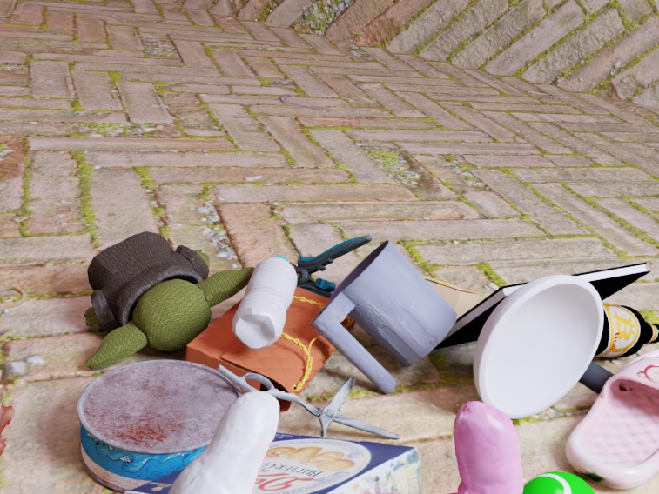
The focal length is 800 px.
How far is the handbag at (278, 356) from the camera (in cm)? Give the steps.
Opposite edges: (186, 347), (335, 347)
Real span ≈ 14.7 cm
Apparent span = 335 - 186 = 149 px
Depth = focal length × real span / apparent span = 800 × 14.7 / 149 = 78.9 cm
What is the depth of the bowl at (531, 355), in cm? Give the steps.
Opposite edges: (536, 279), (536, 414)
Real span ≈ 12.8 cm
Apparent span = 414 - 279 = 135 px
Depth = focal length × real span / apparent span = 800 × 12.8 / 135 = 75.9 cm
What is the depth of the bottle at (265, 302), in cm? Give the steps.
Opposite edges: (281, 255), (250, 348)
Real span ≈ 9.2 cm
Apparent span = √((281 - 250)² + (348 - 255)²) = 98 px
Depth = focal length × real span / apparent span = 800 × 9.2 / 98 = 75.1 cm
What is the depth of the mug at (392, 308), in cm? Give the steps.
Opposite edges: (345, 357), (424, 278)
Real span ≈ 11.1 cm
Apparent span = √((424 - 345)² + (357 - 278)²) = 112 px
Depth = focal length × real span / apparent span = 800 × 11.1 / 112 = 79.3 cm
